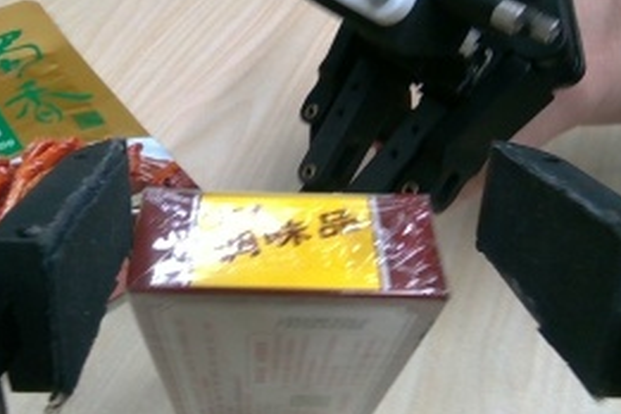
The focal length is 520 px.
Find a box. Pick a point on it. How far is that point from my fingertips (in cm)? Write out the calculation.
Where the fingertips would meet: pixel (305, 174), depth ≈ 11.4 cm
Box: pixel (289, 289), depth ≈ 9.6 cm
Ahead = object depth - fingertip depth = 9.6 - 11.4 = -1.8 cm
Right of the fingertips ≈ -0.5 cm
Down from the fingertips ≈ 2.0 cm
Total distance = sqrt(ahead^2 + right^2 + down^2) = sqrt((-1.8)^2 + (-0.5)^2 + 2.0^2) = 2.7 cm
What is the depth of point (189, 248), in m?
0.090
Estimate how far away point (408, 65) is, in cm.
16.3
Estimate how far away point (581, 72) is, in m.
0.147
